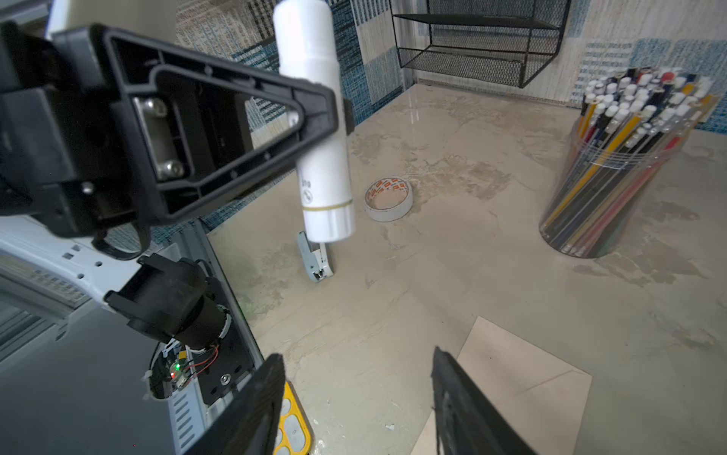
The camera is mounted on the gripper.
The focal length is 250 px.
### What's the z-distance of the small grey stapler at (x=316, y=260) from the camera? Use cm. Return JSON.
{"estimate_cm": 40.7}

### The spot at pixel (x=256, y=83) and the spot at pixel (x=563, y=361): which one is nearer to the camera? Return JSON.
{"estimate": "spot at pixel (x=256, y=83)"}

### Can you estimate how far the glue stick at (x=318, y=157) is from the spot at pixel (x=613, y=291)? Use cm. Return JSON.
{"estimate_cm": 37.7}

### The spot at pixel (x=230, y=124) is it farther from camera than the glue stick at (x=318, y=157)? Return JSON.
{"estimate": true}

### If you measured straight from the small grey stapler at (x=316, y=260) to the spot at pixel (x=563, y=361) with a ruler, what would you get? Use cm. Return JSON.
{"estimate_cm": 32.4}

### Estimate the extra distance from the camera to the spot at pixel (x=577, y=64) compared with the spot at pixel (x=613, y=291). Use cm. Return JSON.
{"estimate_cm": 20.6}

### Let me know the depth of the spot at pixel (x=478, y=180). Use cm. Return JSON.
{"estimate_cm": 46.1}

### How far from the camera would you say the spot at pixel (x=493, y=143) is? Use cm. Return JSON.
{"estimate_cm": 51.4}

